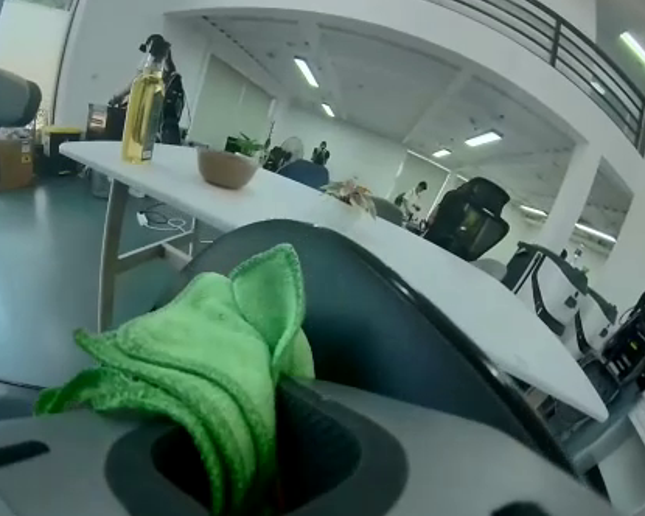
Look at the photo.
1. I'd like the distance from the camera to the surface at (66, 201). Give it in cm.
120.9 cm
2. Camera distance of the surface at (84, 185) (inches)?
60.2 in
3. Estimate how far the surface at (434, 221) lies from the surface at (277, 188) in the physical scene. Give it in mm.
1166 mm
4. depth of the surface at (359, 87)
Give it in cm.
376.6 cm
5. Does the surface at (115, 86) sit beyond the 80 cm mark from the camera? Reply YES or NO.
YES
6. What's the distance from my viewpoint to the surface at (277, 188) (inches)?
20.3 in
